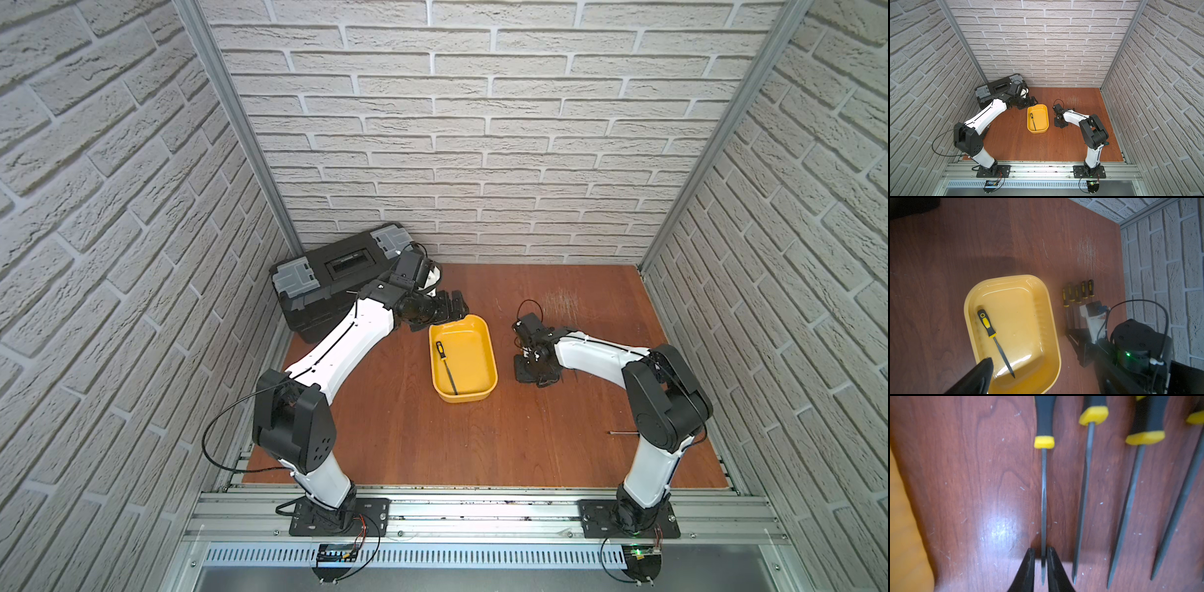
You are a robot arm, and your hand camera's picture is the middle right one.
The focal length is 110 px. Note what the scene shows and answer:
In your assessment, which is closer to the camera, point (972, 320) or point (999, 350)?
point (972, 320)

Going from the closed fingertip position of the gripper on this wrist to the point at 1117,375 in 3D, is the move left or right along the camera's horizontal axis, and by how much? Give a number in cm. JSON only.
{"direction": "right", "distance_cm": 4.6}

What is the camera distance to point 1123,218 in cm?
57.4

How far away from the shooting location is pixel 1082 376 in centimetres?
39.9

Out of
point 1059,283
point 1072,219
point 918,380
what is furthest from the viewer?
point 1072,219

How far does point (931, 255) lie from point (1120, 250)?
739 mm

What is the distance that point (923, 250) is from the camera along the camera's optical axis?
0.203m

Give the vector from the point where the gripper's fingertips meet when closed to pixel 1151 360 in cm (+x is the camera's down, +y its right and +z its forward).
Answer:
(3.6, 15.8, 6.7)

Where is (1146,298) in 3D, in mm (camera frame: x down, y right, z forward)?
(2, 523, 561)

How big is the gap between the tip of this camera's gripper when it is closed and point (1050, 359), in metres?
0.219

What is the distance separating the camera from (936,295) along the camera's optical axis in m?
0.210

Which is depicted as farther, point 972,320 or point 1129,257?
point 1129,257

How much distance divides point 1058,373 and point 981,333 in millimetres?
197

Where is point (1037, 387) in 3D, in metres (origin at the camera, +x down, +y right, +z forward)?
(0.189, -0.017, 0.248)

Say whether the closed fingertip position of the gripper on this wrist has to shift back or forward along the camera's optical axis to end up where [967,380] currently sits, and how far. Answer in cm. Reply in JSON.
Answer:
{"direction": "back", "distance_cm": 2.9}

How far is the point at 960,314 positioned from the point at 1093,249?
499 mm

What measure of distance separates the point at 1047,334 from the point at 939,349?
0.729 feet

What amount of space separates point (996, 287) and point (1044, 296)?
11.0 centimetres

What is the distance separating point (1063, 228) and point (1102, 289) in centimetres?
28.7

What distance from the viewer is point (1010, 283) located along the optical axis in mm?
253

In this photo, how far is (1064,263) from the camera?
0.375 m

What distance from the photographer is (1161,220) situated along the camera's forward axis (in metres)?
0.494

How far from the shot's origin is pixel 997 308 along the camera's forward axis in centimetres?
25.8

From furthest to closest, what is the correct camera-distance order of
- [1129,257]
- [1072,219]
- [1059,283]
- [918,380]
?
[1129,257] > [1072,219] > [1059,283] > [918,380]

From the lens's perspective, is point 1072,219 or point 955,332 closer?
point 955,332

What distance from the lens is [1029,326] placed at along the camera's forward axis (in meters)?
0.298

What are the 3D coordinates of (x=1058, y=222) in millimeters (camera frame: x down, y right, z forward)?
(-239, 46, 370)
